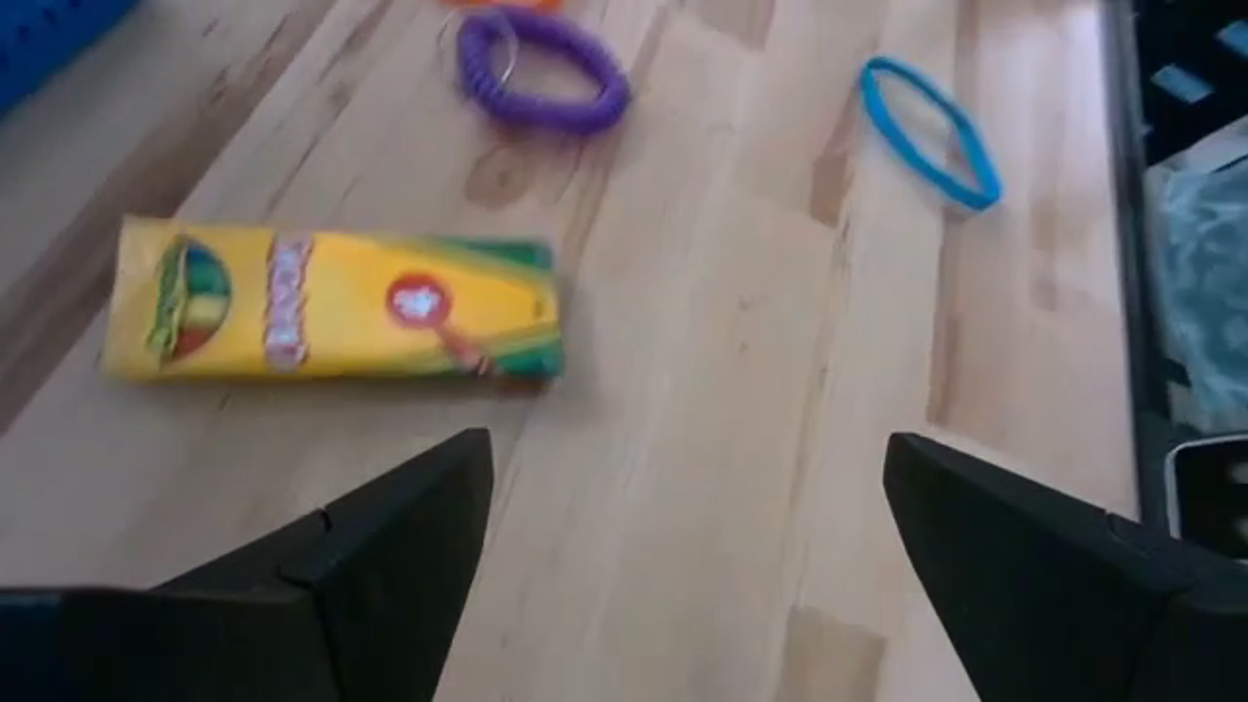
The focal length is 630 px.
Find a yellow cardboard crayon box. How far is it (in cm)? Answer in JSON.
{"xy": [244, 301], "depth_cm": 13.4}
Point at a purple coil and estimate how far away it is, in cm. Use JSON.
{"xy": [535, 110], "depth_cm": 18.5}
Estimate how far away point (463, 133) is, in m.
0.185
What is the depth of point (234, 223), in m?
0.155
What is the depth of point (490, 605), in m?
0.145
